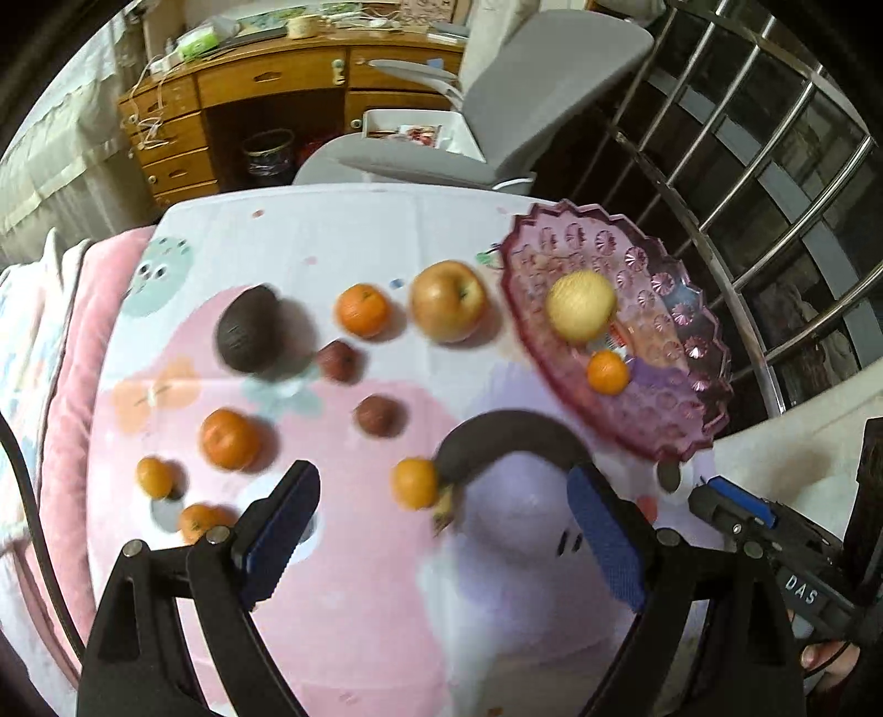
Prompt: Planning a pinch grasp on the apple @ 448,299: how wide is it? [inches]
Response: ~2.4 in

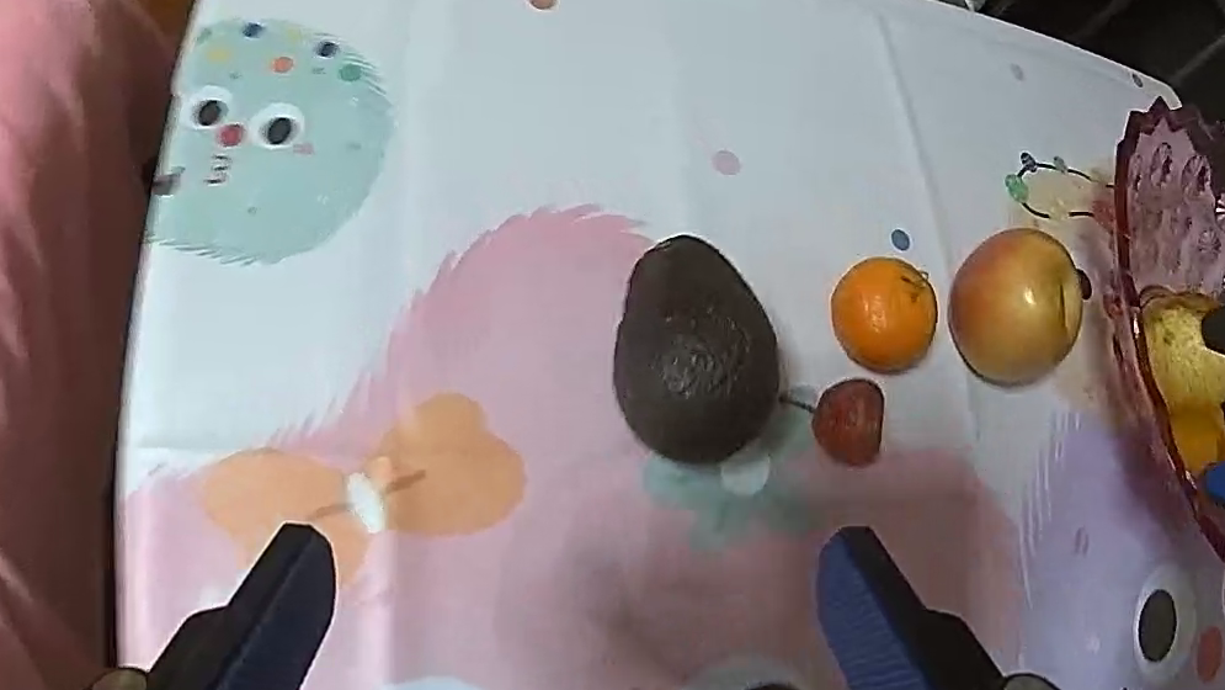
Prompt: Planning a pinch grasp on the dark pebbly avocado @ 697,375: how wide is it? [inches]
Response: ~2.1 in

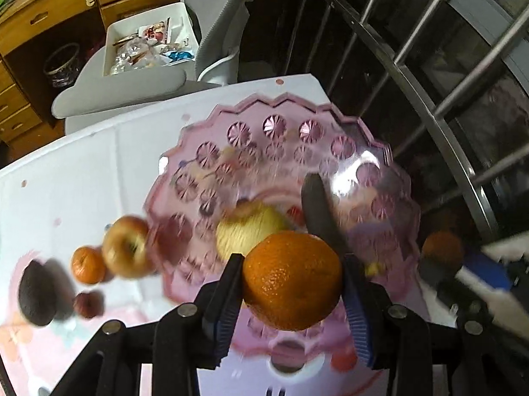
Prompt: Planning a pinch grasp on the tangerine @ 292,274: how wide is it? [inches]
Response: ~1.6 in

